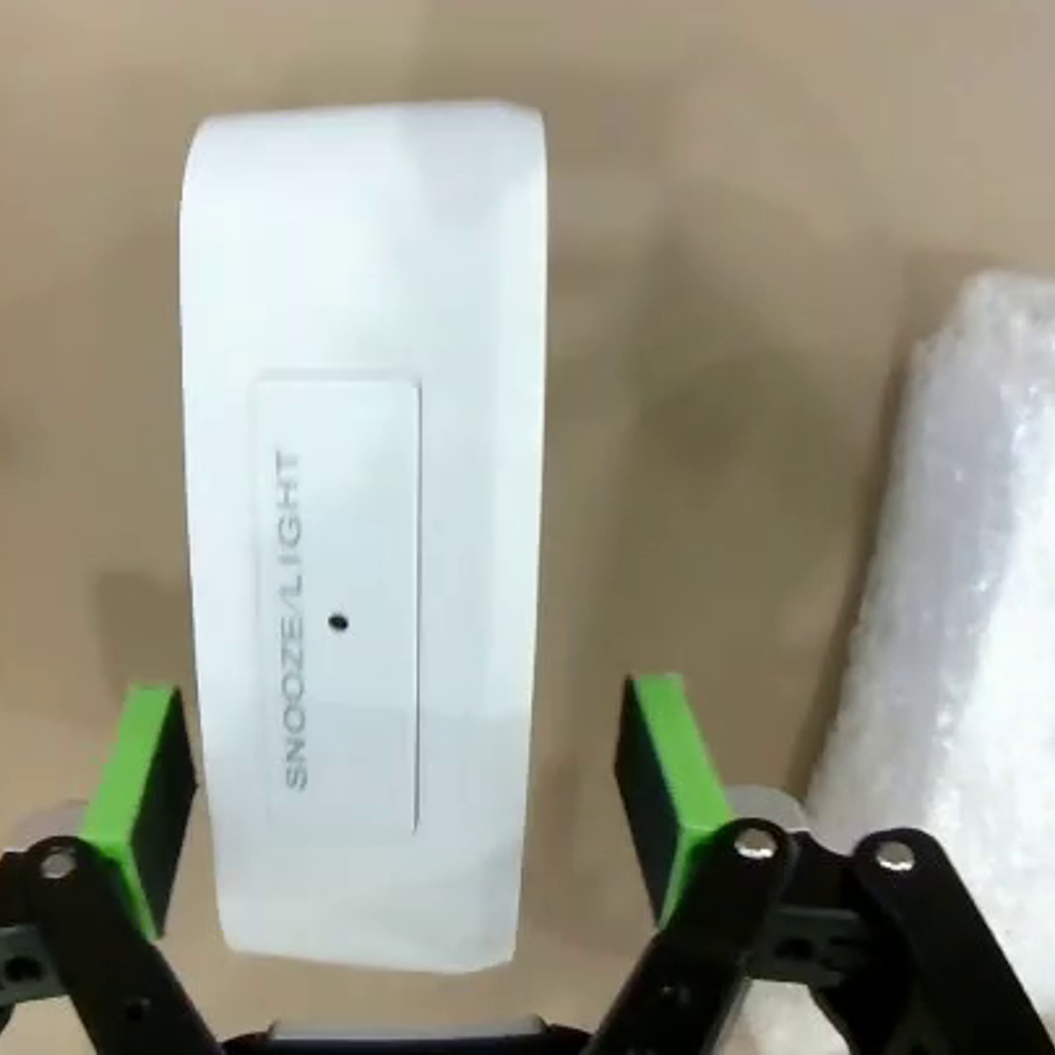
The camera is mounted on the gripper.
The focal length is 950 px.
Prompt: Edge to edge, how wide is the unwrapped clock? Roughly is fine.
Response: Roughly 45 millimetres

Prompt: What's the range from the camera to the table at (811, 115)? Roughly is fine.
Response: Roughly 177 millimetres

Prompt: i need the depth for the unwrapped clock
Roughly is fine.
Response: Roughly 116 millimetres

